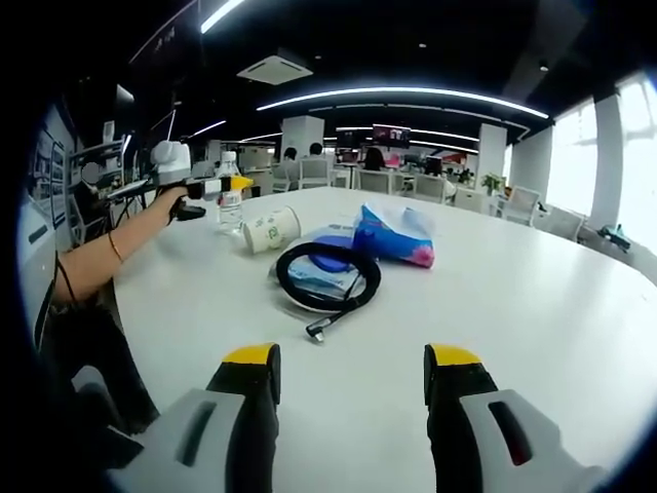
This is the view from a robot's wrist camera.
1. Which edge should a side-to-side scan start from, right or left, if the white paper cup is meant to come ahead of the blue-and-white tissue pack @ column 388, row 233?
left
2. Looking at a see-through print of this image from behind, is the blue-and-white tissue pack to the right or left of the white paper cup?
left
